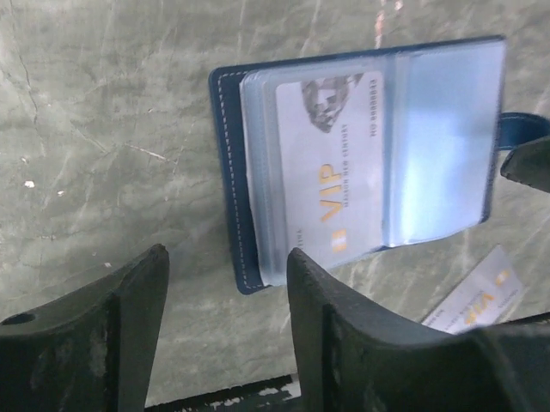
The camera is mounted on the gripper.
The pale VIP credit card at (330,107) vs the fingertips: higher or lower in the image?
higher

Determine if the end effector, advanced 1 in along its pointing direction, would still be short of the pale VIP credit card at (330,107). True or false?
true

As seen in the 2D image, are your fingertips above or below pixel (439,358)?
above

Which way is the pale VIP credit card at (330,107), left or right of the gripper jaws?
right

